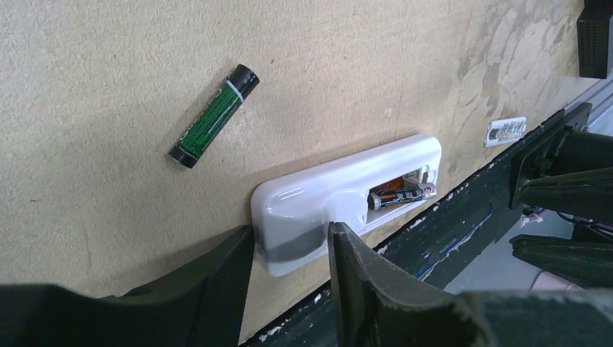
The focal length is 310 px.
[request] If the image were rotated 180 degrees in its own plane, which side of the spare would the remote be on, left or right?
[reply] left
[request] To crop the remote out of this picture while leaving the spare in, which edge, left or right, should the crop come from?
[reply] right
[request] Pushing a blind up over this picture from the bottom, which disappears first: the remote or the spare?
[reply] the remote
